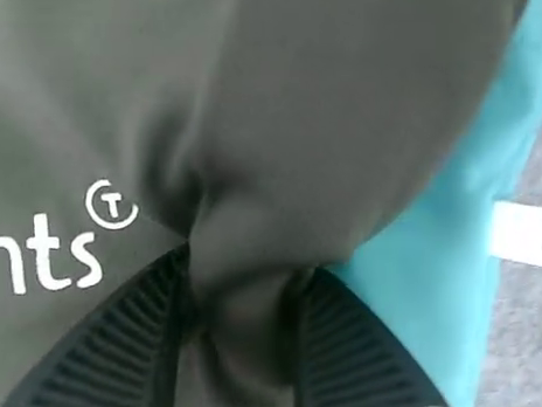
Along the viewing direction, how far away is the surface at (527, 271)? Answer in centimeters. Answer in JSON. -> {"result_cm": 19.6}
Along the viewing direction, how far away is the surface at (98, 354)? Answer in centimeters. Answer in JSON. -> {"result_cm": 9.3}
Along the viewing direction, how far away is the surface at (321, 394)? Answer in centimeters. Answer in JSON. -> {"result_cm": 8.8}
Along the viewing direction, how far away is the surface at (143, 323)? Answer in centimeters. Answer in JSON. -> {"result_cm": 10.3}
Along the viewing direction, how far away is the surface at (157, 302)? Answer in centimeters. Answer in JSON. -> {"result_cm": 10.9}
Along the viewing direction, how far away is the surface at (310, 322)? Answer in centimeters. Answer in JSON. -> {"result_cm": 10.7}
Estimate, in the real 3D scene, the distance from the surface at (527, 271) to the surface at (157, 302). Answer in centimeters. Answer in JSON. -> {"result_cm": 14.6}
